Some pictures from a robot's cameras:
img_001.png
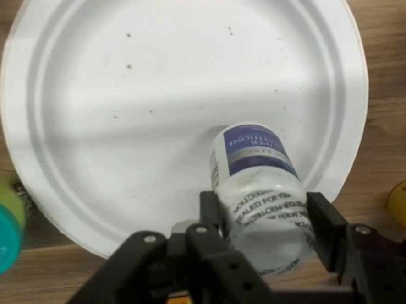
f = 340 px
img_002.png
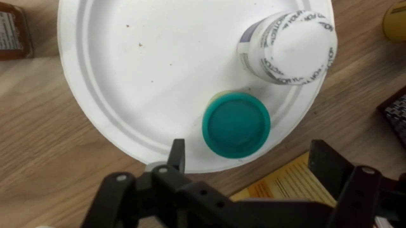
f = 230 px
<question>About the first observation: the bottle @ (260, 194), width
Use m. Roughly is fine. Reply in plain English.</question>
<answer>The real-world width of the bottle @ (260, 194) is close to 0.04 metres.</answer>
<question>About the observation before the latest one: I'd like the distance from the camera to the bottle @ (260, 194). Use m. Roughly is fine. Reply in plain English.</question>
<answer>The bottle @ (260, 194) sits 0.14 metres from the camera.</answer>
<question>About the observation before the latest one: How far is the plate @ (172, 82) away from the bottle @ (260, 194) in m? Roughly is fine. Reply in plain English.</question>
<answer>The distance separating the plate @ (172, 82) and the bottle @ (260, 194) is roughly 0.10 metres.</answer>
